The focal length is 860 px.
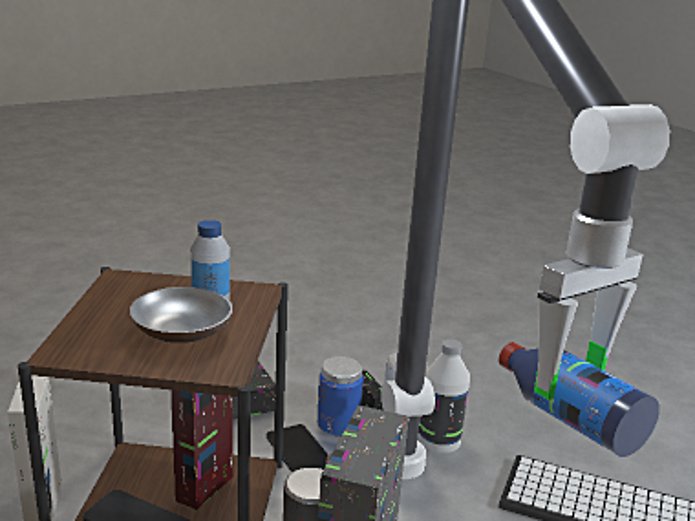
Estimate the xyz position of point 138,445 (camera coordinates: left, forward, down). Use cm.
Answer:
(32.8, 131.4, 28.9)

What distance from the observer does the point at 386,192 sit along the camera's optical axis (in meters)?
2.538

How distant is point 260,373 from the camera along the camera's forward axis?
146.3 cm

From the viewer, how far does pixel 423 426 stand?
137.3cm

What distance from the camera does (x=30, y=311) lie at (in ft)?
5.673

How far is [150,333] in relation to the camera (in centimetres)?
98.9

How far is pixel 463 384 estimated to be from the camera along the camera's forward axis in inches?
52.31

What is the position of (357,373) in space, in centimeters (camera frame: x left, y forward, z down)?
(-1.5, 136.0, 18.1)

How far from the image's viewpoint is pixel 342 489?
923mm

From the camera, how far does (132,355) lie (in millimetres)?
984
